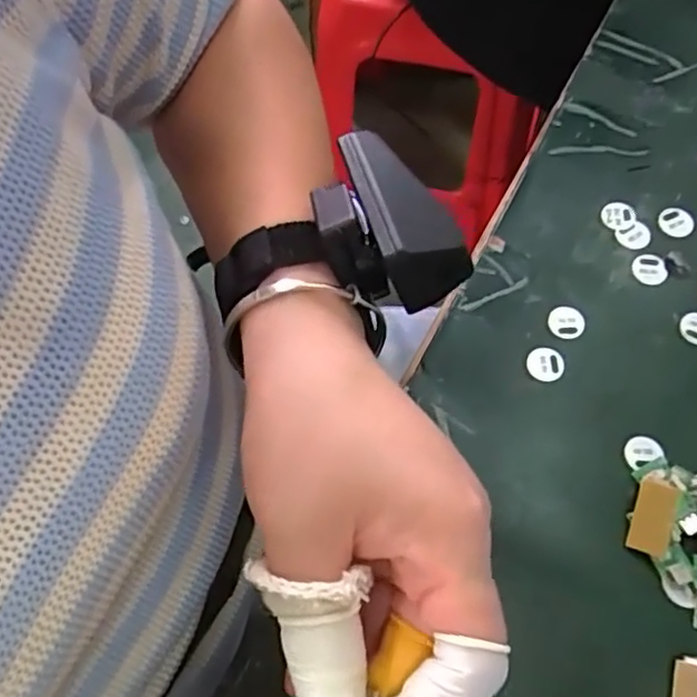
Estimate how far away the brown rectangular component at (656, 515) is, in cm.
28.7
